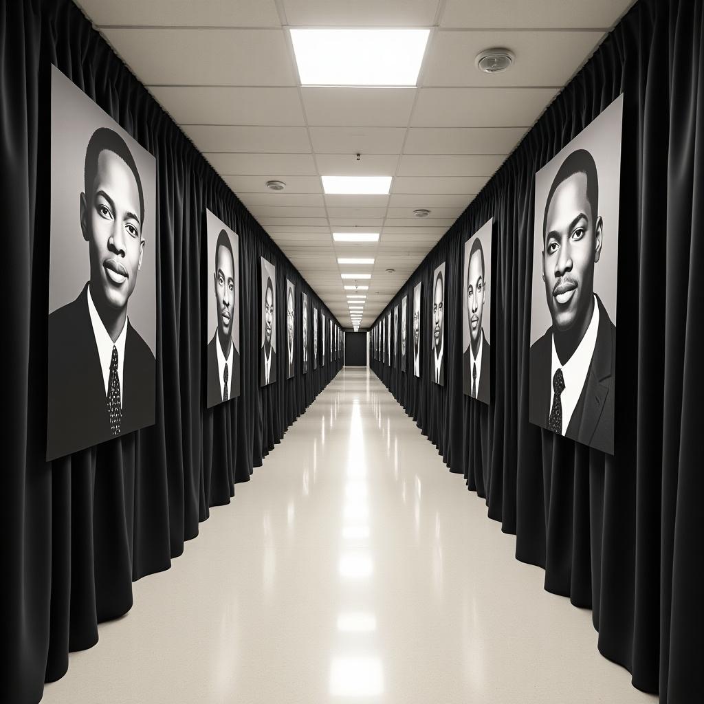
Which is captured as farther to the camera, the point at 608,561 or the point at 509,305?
the point at 509,305

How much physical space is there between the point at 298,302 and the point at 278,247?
2794 millimetres

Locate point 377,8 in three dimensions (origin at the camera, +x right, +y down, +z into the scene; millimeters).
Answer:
(121, -1615, 2627)

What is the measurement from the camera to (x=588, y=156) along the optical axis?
296 cm

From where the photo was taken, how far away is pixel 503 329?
16.0ft

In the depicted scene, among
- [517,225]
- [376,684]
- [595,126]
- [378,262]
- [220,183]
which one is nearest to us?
[376,684]

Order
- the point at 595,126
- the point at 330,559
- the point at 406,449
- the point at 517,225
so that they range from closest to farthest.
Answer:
the point at 595,126
the point at 330,559
the point at 517,225
the point at 406,449

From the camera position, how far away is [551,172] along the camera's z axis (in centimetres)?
351

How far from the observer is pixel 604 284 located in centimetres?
274

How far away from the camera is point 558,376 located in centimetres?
333

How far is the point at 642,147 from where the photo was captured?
246 cm

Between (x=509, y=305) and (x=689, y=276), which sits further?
(x=509, y=305)

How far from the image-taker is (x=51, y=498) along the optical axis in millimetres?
2410

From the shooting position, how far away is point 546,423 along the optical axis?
350 cm

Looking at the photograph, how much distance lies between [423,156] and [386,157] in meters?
0.31

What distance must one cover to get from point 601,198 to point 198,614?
302 cm

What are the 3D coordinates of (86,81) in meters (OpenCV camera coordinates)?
(-1.32, -1.35, 2.79)

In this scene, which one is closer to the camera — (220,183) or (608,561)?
(608,561)

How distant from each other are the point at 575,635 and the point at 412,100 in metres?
3.21

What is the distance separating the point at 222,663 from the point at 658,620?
6.16 feet

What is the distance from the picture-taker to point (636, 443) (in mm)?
2557

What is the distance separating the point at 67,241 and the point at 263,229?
5373 mm

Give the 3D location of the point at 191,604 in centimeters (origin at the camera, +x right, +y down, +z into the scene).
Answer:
(-90, 142, 313)
